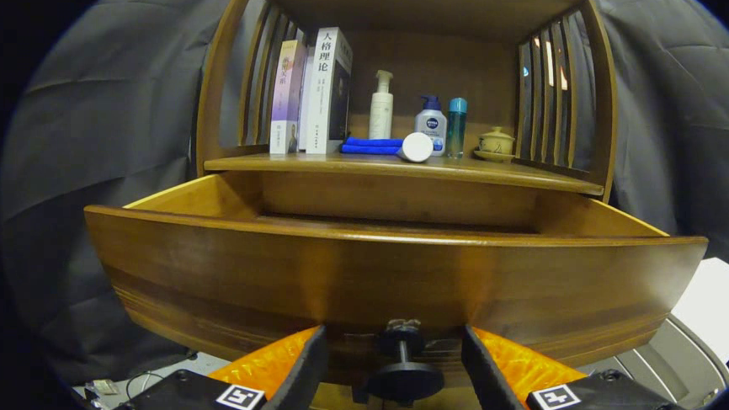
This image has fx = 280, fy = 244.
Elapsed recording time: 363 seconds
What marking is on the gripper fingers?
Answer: They have black-and-white square markers on them.
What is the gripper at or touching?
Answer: The drawer's dark round knob
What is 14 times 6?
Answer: 14 times 6 is 84.
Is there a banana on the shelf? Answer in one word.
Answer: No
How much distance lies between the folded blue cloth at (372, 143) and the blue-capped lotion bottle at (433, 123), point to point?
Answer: 13.0 centimetres.
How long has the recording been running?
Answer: The recording has been running for 363 seconds.
